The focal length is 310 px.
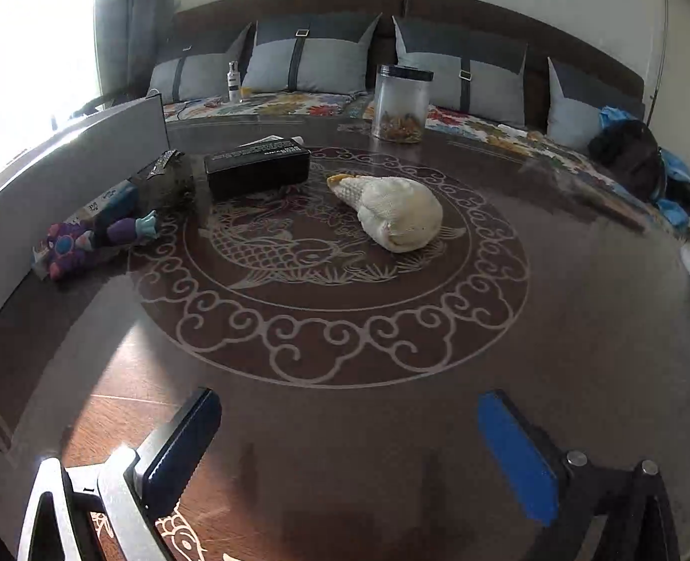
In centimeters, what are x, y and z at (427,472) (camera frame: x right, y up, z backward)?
(3.7, -8.6, -11.6)

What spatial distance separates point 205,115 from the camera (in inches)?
33.87

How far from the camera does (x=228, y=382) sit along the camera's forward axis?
145 mm

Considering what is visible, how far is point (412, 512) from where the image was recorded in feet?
0.335

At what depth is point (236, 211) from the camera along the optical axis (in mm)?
264

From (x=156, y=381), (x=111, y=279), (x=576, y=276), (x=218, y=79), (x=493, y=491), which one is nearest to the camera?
(x=493, y=491)

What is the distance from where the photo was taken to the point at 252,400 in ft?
0.458

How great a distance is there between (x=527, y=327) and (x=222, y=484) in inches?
7.95

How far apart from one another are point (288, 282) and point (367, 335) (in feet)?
0.211

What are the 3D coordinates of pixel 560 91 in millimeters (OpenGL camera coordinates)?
(913, 835, -890)

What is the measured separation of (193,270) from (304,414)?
13.5 centimetres

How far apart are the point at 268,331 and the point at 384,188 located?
4.93 inches

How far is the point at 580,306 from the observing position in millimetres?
197

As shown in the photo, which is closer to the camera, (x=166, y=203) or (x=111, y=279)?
(x=111, y=279)

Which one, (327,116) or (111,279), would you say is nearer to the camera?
(111,279)

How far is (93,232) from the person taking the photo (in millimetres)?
201

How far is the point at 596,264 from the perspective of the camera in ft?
0.795

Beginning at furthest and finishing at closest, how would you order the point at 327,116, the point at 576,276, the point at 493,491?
the point at 327,116 > the point at 576,276 > the point at 493,491

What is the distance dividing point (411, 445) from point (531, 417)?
0.235 feet

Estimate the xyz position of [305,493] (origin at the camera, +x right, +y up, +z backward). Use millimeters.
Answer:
(-17, -90, -108)

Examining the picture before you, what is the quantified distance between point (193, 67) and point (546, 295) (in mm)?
1636

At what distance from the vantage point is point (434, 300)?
0.638 ft
